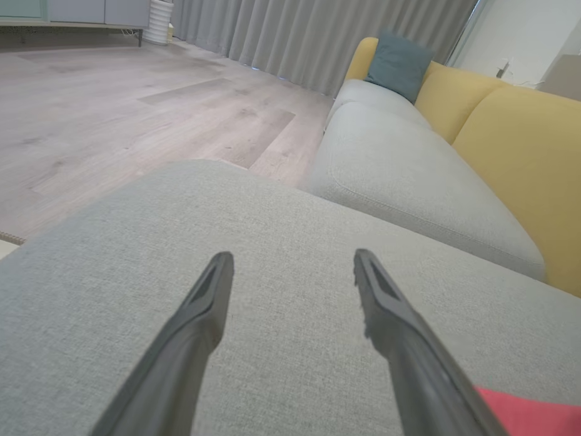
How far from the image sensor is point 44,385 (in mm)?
172

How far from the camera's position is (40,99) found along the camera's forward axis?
1.304m

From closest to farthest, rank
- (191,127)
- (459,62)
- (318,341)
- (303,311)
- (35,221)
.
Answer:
(318,341)
(303,311)
(35,221)
(191,127)
(459,62)

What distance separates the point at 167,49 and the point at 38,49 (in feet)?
4.315

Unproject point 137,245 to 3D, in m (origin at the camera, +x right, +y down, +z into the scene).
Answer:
(-0.142, 0.026, 0.284)

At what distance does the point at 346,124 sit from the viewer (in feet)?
3.592

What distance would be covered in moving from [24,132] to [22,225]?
1.780ft

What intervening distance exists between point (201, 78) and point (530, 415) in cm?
266.0

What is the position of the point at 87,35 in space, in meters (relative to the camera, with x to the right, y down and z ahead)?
(-1.632, -1.466, 2.462)

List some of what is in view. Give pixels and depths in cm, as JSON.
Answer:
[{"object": "cushion", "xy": [141, 308], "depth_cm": 22.9}]

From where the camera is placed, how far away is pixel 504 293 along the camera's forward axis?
1.270 feet

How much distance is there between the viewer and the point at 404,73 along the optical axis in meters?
2.505

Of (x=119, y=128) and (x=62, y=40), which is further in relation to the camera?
(x=62, y=40)

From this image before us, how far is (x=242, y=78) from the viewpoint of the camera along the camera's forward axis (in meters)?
2.898

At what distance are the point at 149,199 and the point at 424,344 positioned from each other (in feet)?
1.145

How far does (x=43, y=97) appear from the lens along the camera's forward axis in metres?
1.330

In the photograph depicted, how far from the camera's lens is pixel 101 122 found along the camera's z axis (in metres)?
1.296

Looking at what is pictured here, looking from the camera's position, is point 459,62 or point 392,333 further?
point 459,62
